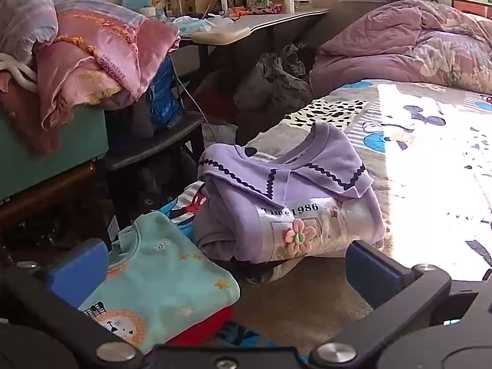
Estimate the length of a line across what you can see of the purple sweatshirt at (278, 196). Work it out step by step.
Physical size ≈ 24.7 cm
Opposite edges: (196, 215), (370, 177)
Size in pixels = √((370 − 196)² + (215 − 177)²) = 178 px
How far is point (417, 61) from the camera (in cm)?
129.0
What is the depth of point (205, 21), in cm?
135.7
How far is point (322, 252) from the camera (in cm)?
44.6
